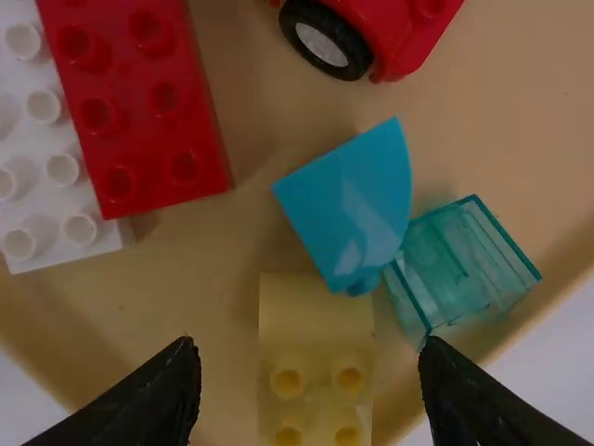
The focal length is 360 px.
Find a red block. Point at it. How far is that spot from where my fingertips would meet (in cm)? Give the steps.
Where the fingertips would meet: at (306, 358), depth: about 9.5 cm
Red block: at (126, 55), depth: about 8.5 cm
Ahead = object depth - fingertip depth = 8.5 - 9.5 = -1.0 cm
Right of the fingertips: about -4.3 cm
Down from the fingertips: about -7.5 cm
Total distance = sqrt(ahead^2 + right^2 + down^2) = sqrt((-1.0)^2 + (-4.3)^2 + (-7.5)^2) = 8.7 cm
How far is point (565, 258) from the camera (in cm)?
12.0
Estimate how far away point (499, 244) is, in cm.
10.3
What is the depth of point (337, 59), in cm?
9.5
